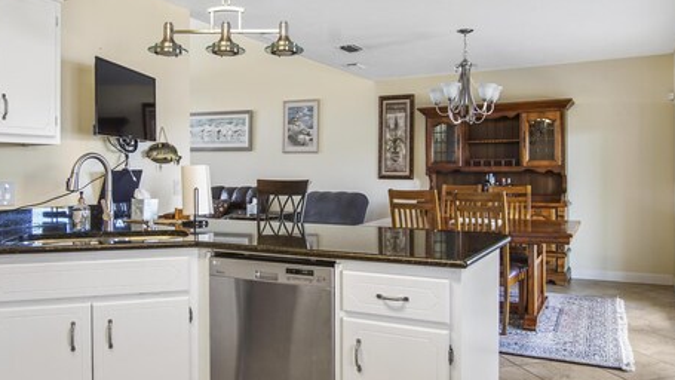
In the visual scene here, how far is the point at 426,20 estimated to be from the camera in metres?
4.33

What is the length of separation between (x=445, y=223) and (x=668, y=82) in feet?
10.0

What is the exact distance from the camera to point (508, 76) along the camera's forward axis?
635 cm

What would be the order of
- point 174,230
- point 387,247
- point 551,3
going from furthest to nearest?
point 551,3 > point 174,230 > point 387,247

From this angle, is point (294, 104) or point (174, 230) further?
point (294, 104)

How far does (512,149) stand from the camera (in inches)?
247

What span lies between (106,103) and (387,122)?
446 centimetres

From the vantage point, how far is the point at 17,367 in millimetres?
2166

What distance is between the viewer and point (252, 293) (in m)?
2.22

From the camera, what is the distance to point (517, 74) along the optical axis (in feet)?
20.7

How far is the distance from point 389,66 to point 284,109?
1.96 metres

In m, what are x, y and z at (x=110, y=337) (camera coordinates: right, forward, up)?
(-0.93, 2.25, -0.60)

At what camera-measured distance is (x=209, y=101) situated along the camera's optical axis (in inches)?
320

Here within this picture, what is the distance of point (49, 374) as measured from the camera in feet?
7.21

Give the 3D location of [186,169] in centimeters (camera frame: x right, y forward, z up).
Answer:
(-87, 314, 12)

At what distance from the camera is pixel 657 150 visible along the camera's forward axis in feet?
18.6

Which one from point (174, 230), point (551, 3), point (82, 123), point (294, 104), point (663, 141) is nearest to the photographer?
point (174, 230)

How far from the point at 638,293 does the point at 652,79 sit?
2.23 meters

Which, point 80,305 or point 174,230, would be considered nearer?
point 80,305

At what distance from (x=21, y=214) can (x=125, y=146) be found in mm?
794

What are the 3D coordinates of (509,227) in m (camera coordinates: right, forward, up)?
(1.30, 4.10, -0.28)

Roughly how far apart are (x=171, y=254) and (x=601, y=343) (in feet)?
9.75
